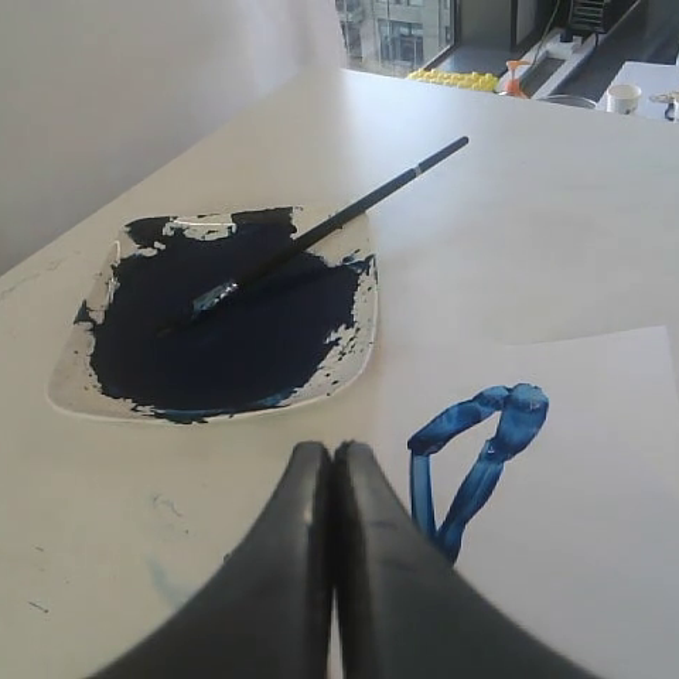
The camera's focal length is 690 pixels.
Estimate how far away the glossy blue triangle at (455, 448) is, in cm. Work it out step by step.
Real span: about 5.7 cm
Opposite edges: (422, 427), (499, 477)
Span in pixels = sqrt((499 - 422)^2 + (477 - 427)^2) = 92 px
Depth = focal length * real span / span in pixels = 690 * 5.7 / 92 = 42.8 cm
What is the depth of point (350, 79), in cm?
90.3
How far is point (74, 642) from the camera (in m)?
0.369
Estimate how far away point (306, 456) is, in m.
0.111
